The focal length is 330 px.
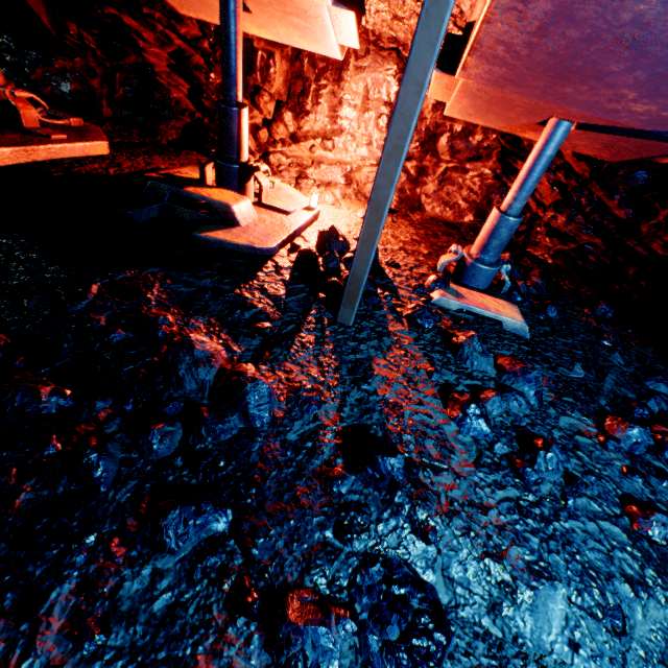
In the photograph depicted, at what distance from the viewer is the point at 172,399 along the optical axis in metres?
1.62

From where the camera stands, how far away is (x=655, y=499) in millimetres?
1844

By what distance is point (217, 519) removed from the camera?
4.00 feet

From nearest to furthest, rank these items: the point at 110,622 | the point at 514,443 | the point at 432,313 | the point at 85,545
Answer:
1. the point at 110,622
2. the point at 85,545
3. the point at 514,443
4. the point at 432,313

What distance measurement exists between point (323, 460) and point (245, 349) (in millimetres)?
826

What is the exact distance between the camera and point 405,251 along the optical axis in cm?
362

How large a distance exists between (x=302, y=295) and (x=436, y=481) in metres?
1.47

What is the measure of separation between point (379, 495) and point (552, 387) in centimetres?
162

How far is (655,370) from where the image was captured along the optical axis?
287 centimetres

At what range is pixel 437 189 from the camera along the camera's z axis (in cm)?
501

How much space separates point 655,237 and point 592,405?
12.7ft

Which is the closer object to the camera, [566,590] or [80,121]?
[566,590]

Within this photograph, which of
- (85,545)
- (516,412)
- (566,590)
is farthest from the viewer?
(516,412)

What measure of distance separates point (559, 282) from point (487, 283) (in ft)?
4.81

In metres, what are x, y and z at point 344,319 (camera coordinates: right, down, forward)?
(0.07, -0.10, 2.27)

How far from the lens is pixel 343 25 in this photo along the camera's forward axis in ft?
8.06

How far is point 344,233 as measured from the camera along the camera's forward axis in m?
3.67

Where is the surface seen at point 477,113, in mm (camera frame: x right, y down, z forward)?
(1185, -1823, 2758)

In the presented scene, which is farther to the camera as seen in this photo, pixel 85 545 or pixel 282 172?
pixel 282 172

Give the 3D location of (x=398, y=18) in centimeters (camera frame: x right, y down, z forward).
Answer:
(72, -352, 373)

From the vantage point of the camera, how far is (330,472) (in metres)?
1.42

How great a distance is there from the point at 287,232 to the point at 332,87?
2779 millimetres
